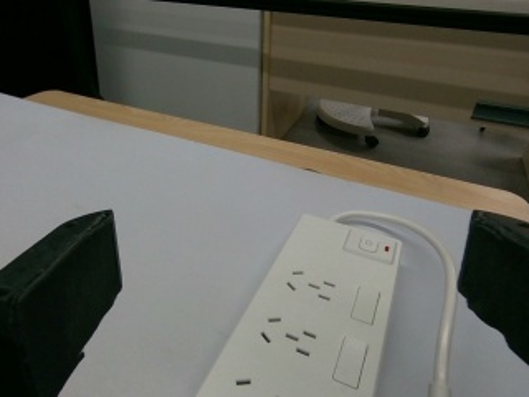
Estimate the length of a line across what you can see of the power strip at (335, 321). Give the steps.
Physical size ≈ 8.5 cm
Endpoints: (249, 304), (386, 331)
Size in pixels = √((386 - 249)² + (331 - 304)²) = 140 px
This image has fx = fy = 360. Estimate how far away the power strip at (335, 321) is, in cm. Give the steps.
Depth = focal length · physical size / size in pixels = 360 · 8.5 / 140 = 21.9 cm
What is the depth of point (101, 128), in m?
0.51
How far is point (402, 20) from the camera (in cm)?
94.3
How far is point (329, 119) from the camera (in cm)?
186.2
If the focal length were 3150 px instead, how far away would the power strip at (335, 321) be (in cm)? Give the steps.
Depth = focal length · physical size / size in pixels = 3150 · 8.5 / 140 = 191.2 cm
